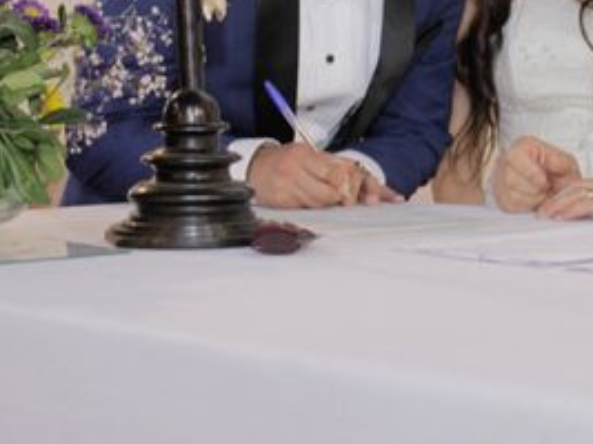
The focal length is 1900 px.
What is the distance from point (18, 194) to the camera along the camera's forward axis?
268 cm

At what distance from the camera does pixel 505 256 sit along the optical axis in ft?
8.13

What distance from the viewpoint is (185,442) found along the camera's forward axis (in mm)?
1919

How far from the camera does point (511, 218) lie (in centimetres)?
316

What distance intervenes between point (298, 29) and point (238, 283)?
1.69 m

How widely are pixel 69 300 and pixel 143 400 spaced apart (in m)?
0.26

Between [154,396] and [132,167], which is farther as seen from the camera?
[132,167]

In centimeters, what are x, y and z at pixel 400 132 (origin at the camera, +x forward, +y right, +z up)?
(402, 22, 19)

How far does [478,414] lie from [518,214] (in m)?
1.70

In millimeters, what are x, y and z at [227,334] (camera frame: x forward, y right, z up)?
(1924, -68, -112)

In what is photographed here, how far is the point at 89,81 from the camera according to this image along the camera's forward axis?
314cm

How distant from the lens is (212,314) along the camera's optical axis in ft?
6.77

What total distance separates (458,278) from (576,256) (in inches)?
9.3

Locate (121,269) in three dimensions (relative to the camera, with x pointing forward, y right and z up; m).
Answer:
(2.47, -0.22, -0.06)

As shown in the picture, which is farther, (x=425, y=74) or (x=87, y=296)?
(x=425, y=74)

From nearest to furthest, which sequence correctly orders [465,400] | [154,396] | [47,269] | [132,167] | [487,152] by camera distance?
[465,400], [154,396], [47,269], [132,167], [487,152]

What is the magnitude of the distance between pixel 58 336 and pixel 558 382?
656 millimetres

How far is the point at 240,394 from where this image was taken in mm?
1852

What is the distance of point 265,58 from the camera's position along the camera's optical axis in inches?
155

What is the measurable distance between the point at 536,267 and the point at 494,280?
121mm

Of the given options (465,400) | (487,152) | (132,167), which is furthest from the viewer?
(487,152)

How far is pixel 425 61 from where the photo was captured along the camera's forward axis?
4.09m

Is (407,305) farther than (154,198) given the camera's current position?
No
